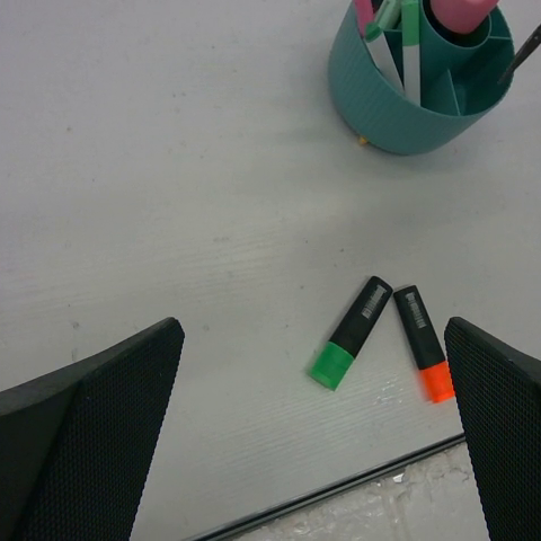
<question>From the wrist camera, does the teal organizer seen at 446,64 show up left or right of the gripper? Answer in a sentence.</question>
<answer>With respect to the fingers, the teal organizer seen at 446,64 is located on the right.</answer>
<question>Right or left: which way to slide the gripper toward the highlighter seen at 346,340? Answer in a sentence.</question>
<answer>To grasp the highlighter seen at 346,340, the jaws have to slide right.</answer>
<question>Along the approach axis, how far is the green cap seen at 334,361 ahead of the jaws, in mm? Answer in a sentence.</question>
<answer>Only counting the approach direction, the green cap seen at 334,361 is forward of the fingertip plane by 106 mm.</answer>
